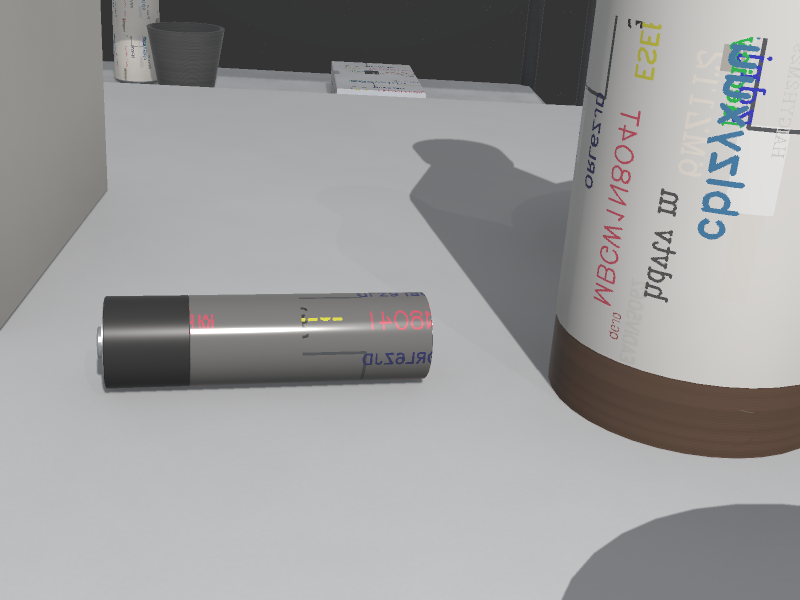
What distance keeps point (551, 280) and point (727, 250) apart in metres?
0.101

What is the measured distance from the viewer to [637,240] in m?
0.192

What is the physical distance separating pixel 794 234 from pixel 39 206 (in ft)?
0.571

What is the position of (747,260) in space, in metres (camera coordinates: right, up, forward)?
(0.061, 0.007, 0.185)

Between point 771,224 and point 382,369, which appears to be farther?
point 382,369

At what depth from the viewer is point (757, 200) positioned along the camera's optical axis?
0.592 feet

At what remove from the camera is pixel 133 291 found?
10.12 inches

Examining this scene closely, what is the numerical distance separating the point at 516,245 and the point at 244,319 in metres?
0.125

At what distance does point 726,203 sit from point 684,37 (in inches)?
1.15

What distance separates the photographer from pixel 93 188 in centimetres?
31.3

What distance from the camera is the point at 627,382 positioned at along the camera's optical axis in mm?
201

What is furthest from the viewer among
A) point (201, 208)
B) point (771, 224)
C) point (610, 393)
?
point (201, 208)

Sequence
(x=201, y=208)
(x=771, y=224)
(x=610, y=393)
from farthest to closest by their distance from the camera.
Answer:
(x=201, y=208)
(x=610, y=393)
(x=771, y=224)

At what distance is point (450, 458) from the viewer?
193 millimetres

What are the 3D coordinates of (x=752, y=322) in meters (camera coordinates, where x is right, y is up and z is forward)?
(0.064, -0.004, 0.189)

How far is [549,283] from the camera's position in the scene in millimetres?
282

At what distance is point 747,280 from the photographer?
186 millimetres

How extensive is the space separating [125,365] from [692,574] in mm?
109

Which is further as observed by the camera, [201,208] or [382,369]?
[201,208]

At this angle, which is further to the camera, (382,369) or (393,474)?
(382,369)

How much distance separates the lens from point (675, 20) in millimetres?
177

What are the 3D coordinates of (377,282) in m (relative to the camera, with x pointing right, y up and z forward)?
(-0.006, 0.005, 0.274)

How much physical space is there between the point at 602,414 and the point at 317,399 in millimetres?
57
